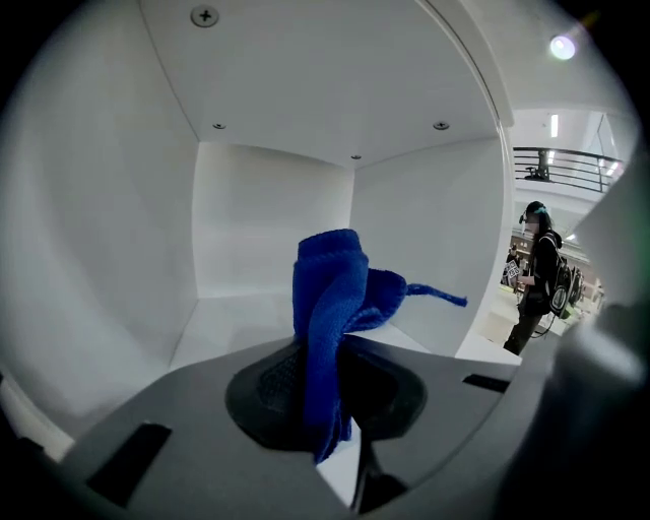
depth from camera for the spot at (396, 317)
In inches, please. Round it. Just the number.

7

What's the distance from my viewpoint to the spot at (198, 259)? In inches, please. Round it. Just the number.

7

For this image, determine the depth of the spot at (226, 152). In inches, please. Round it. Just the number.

6

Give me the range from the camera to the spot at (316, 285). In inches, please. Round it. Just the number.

4

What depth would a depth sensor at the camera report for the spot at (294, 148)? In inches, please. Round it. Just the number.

7

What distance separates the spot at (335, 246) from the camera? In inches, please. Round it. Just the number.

4

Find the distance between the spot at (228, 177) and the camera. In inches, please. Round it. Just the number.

7

